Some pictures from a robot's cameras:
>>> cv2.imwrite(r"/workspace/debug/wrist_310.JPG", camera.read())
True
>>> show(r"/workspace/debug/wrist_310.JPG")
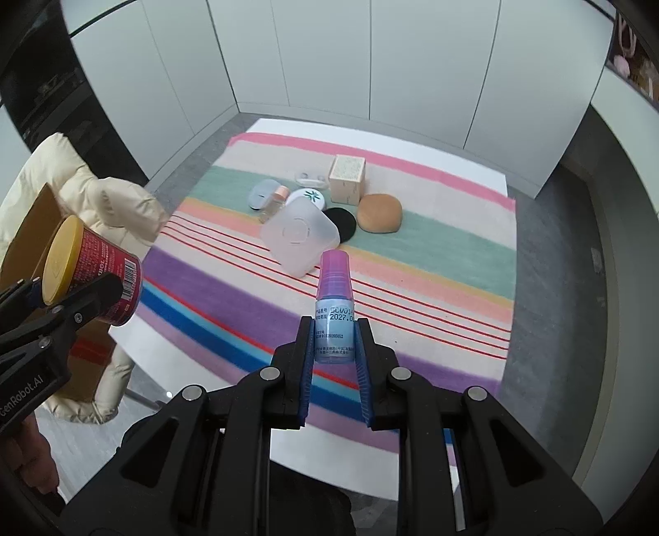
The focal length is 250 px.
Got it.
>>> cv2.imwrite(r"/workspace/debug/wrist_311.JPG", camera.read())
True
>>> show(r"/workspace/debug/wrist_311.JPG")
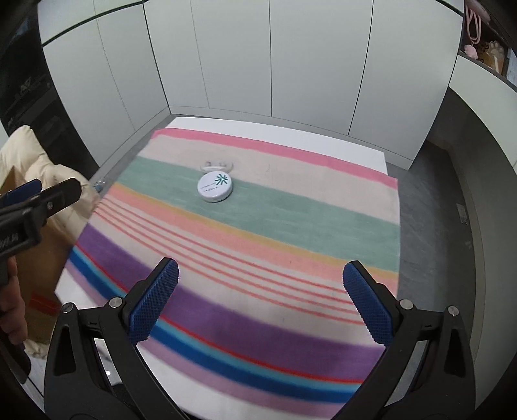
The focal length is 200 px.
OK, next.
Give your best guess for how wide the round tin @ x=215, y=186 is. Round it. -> 0.06 m
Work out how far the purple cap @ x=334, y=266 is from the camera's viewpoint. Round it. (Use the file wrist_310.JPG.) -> 0.13 m
